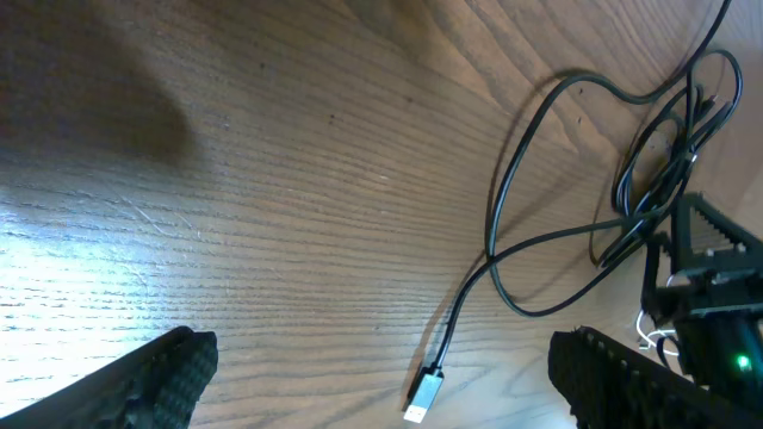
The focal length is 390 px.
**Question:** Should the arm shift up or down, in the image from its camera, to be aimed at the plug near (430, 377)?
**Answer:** down

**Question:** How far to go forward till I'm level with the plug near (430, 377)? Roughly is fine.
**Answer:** 11 centimetres

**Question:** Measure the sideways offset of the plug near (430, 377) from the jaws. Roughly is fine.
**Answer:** right by 3 centimetres

